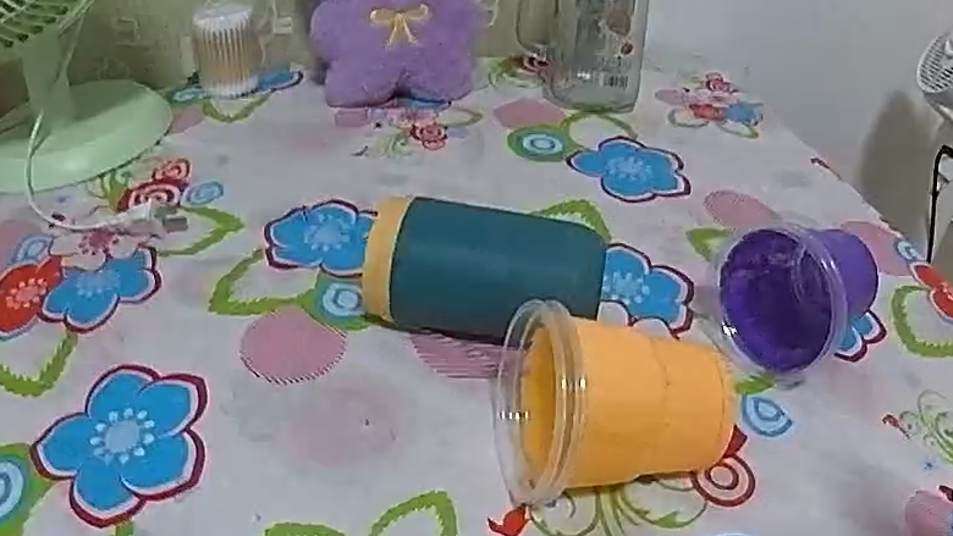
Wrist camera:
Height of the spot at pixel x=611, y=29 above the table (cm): 7.3
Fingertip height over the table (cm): 13.2
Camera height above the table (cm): 24.3
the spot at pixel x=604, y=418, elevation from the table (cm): 5.4
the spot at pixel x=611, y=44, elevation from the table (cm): 6.0
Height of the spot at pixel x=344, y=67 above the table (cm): 3.4
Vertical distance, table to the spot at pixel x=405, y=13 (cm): 7.7
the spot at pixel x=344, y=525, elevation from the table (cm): 0.0
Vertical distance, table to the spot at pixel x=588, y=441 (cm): 4.7
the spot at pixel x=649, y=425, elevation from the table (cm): 4.5
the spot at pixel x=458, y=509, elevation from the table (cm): 0.0
